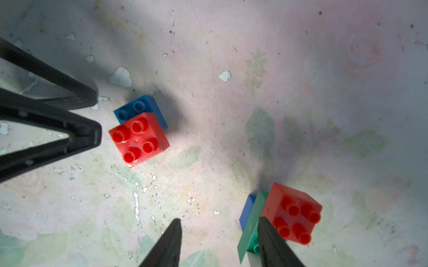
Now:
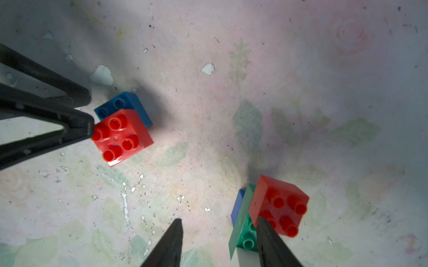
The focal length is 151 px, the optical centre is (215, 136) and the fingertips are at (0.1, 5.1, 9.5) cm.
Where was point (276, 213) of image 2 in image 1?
[290, 220]
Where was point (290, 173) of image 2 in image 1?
[299, 180]
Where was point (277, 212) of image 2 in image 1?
[291, 220]
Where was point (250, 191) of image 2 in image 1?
[262, 197]
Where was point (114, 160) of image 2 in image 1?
[133, 161]
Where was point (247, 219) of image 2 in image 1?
[257, 224]
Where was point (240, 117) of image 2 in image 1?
[253, 124]
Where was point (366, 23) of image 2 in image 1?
[379, 39]
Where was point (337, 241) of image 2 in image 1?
[342, 249]
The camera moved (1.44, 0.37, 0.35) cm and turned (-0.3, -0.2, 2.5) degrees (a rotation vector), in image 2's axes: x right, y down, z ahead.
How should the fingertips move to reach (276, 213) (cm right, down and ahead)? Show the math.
Same point in image 1: (290, 220)
Lens distortion: small
Corrected for the turn = (290, 220) rotated by (0.3, 0.2, -2.5) degrees = (294, 216)
Shift in x = 294 − 276 = 18 px
Pixels from centre = 294 − 215 = 79 px
Depth = (focal length × move right − pixels from centre × move ahead) / shift = (151 × 1.44 − 79 × 0.35) / 18 = (217.44 − 27.65) / 18 = 189.79 / 18 = 10.5 cm
Right of the camera ≈ 4.2 cm
Down from the camera ≈ 5.0 cm
From the fingertips = (right, down, depth) − fingertips = (4.2, 5.0, 10.5) − (0.1, 5.1, 9.5) = (4.1, -0.1, 1.0) cm
Would the fingertips close on that exact spot? maybe
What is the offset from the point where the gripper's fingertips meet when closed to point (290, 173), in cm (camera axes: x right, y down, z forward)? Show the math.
Same point in image 1: (299, 180)
Lens distortion: small
Corrected for the turn = (299, 180) rotated by (0.3, 0.2, -2.5) degrees = (301, 176)
Shift in x = 301 − 290 = 11 px
Pixels from centre = 301 − 215 = 86 px
Depth = (focal length × move right − pixels from centre × move ahead) / shift = (151 × 1.44 − 86 × 0.35) / 11 = (217.44 − 30.1) / 11 = 187.34 / 11 = 17.0 cm
Right of the camera ≈ 8.5 cm
Down from the camera ≈ 3.9 cm
From the fingertips = (right, down, depth) − fingertips = (8.5, 3.9, 17.0) − (0.1, 5.1, 9.5) = (8.4, -1.2, 7.5) cm
Would the fingertips close on that exact spot? no
